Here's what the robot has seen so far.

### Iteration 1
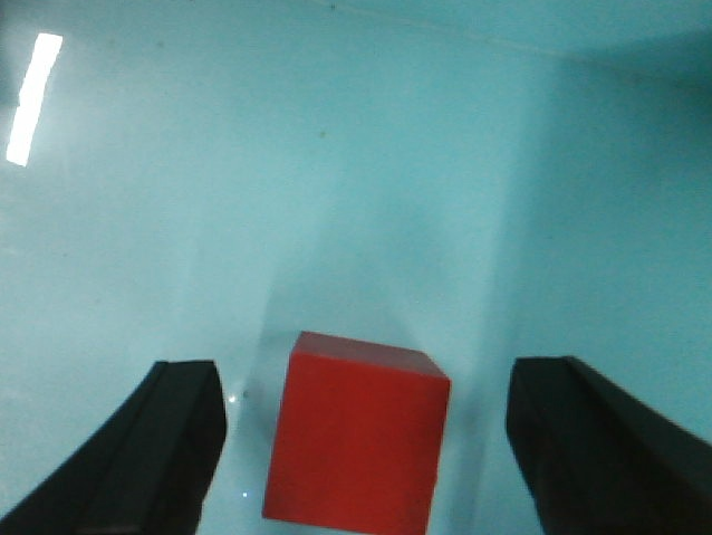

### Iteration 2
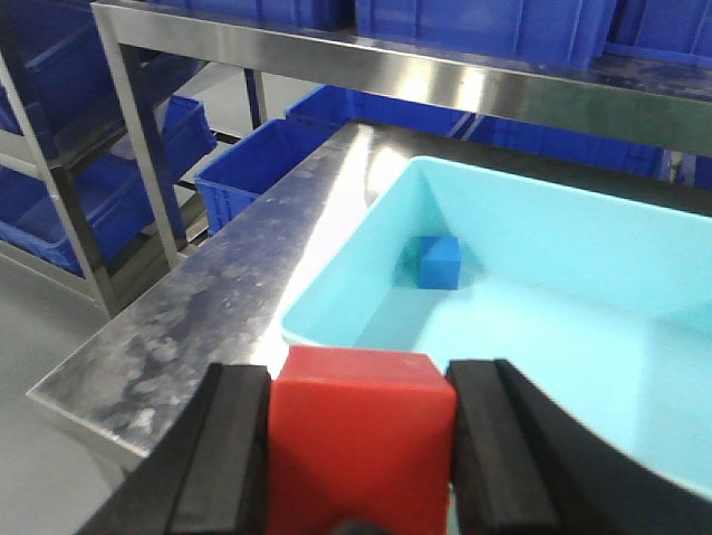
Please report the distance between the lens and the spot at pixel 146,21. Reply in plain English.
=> The spot at pixel 146,21 has a depth from the camera of 81.7 cm.
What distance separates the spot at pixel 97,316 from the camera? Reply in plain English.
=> The spot at pixel 97,316 is at a depth of 152.9 cm.
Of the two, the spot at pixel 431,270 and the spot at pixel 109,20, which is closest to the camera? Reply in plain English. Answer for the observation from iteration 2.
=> The nearer to the camera, of the spot at pixel 431,270 and the spot at pixel 109,20, is the spot at pixel 431,270.
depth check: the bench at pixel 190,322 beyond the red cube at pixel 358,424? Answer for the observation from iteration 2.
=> Yes.
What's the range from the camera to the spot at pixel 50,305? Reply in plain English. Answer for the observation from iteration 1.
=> As far as I can tell, the spot at pixel 50,305 is 15.5 cm from the camera.
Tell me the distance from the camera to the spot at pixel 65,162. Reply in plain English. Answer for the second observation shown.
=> Measured from the camera, the spot at pixel 65,162 is 116.7 cm away.
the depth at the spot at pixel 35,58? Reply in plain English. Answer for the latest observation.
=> The spot at pixel 35,58 has a depth from the camera of 111.0 cm.
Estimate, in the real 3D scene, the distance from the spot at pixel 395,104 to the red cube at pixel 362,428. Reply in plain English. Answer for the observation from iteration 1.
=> Measured in 3D, the distance from the spot at pixel 395,104 to the red cube at pixel 362,428 is 9.3 cm.
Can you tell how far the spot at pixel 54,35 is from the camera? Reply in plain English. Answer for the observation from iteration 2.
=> The photo places the spot at pixel 54,35 at a depth of 123.9 cm.
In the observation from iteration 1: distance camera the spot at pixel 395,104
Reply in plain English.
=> The camera depth at the spot at pixel 395,104 is 16.2 cm.
